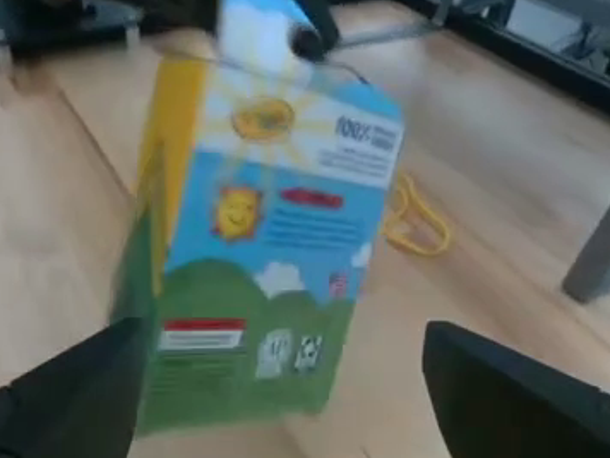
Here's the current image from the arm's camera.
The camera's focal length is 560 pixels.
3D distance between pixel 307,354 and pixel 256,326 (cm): 2
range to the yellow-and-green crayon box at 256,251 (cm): 14
